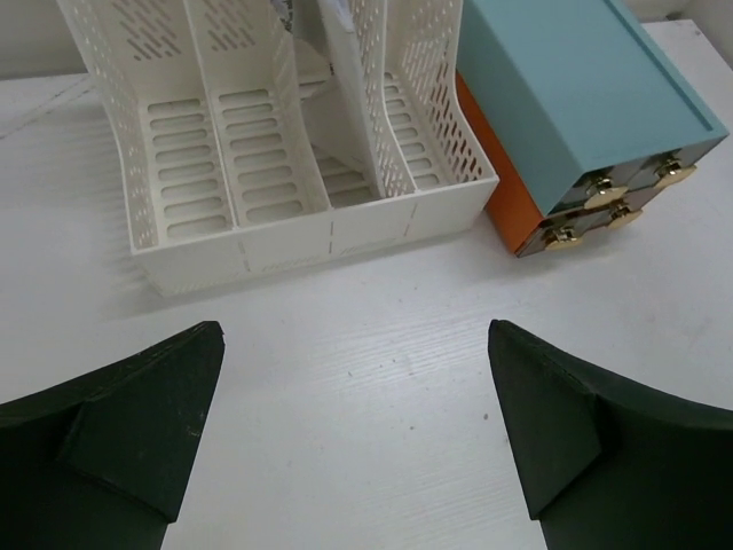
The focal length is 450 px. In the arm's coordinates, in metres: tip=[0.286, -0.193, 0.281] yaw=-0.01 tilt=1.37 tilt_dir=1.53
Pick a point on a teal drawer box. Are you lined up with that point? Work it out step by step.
Teal drawer box: at (597, 119)
Where the gripper would land if lowered straight down: (326, 441)
Offset right in the picture ~ 0.219 m
Offset up in the picture ~ 0.242 m
Picture right, in the arm's axes = (cos(yaw), sin(yaw)) = (cos(-0.01), sin(-0.01)) = (1.000, -0.010)
Picture up, in the arm's axes = (-sin(yaw), cos(yaw)) = (0.010, 1.000)
Move = offset right * picture right + offset up * picture up = 0.219 * (1.000, -0.010) + 0.242 * (0.010, 1.000) = (0.221, 0.240) m
Goal = tip + move = (0.286, -0.193) + (0.221, 0.240) = (0.507, 0.047) m
Distance to move = sqrt(0.221**2 + 0.240**2) = 0.326 m
Lined up (within 0.02 m)? 0.326 >= 0.02, so no
